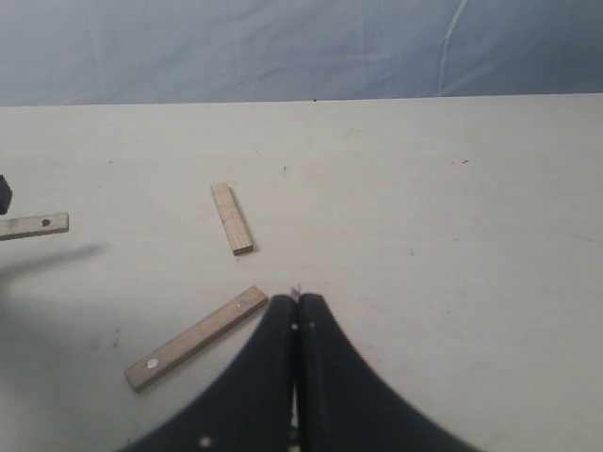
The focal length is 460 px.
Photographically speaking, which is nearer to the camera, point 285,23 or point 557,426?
point 557,426

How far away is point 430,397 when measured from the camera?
0.291m

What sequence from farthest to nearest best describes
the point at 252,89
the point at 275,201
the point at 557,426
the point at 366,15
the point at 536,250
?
1. the point at 252,89
2. the point at 366,15
3. the point at 275,201
4. the point at 536,250
5. the point at 557,426

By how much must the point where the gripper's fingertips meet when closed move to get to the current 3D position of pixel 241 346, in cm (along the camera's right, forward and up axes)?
(-4.1, 21.0, -6.7)

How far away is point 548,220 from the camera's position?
0.423 metres

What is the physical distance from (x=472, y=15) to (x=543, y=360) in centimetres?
58.0

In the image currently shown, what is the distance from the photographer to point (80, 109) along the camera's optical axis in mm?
688

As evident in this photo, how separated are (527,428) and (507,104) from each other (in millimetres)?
457

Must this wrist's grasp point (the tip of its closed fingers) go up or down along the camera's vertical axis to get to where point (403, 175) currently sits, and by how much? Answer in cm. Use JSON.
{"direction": "up", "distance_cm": 6.5}

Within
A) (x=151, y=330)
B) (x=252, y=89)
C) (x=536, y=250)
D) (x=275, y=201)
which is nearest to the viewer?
(x=151, y=330)

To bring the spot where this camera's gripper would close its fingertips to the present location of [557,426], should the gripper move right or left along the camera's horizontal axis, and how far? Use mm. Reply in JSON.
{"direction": "right", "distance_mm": 150}

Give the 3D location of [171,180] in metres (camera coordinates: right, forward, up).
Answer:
(-0.143, 0.514, 0.030)

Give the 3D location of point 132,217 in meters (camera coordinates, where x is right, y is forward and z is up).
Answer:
(-0.166, 0.461, -0.011)

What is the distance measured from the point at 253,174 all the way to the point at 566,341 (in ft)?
1.082

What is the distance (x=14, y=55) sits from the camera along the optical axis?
832mm

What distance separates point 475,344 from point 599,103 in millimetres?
455

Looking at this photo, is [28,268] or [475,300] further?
[28,268]

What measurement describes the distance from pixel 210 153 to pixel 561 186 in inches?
14.97

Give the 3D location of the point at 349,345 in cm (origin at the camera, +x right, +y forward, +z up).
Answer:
(1.0, 9.1, -2.7)

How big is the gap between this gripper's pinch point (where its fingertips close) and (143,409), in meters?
0.223

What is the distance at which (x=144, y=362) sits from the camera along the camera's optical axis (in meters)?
0.318

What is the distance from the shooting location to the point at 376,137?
1.859 feet

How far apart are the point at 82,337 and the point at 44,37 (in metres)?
0.673

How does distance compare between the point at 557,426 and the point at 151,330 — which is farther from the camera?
the point at 151,330

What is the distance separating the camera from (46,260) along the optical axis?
0.417 metres

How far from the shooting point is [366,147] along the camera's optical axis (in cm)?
54.9

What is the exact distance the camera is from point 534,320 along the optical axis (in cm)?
33.4
